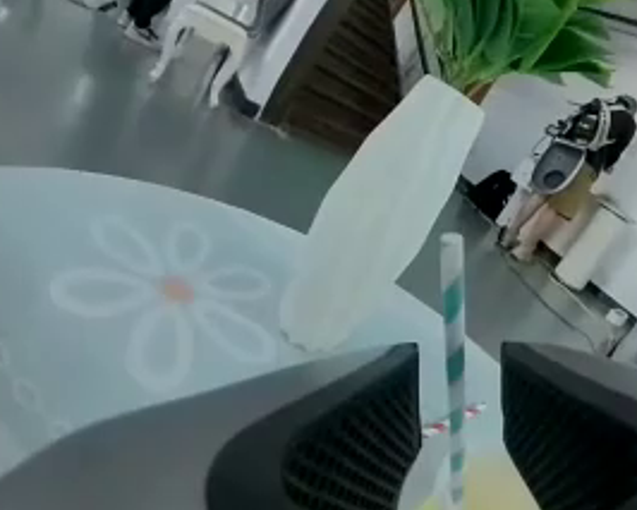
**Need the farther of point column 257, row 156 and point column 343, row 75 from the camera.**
Point column 343, row 75.

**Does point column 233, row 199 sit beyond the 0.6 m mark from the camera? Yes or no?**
Yes.

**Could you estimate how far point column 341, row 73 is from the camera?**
Approx. 2.69 m.

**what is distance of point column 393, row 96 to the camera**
Approx. 3.09 m.

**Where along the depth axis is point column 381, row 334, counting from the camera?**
Approx. 0.33 m.

